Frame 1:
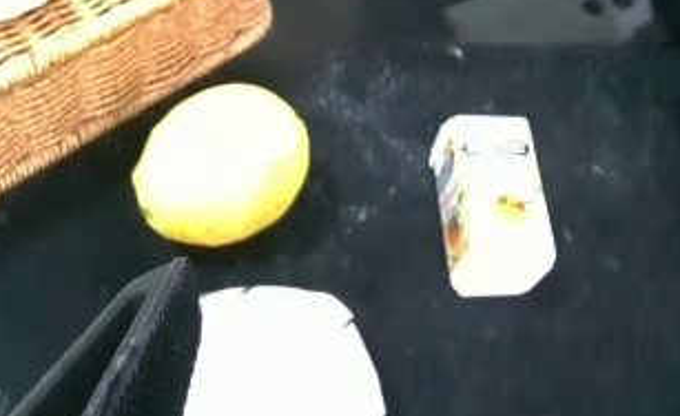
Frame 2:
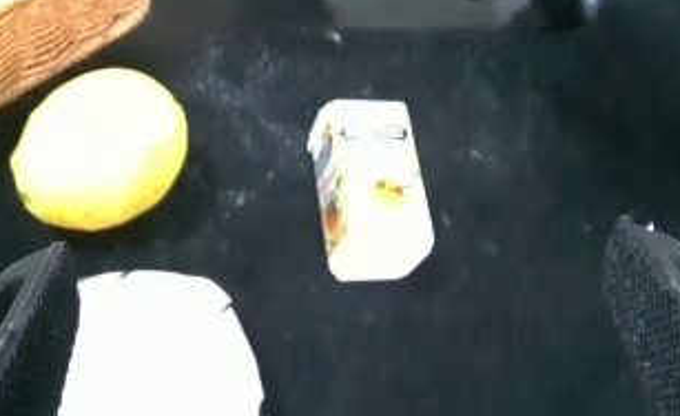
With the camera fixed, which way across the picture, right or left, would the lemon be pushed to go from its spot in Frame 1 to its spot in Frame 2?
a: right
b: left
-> b
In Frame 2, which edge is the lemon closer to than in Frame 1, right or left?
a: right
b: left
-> b
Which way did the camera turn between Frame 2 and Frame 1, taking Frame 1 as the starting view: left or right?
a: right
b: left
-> a
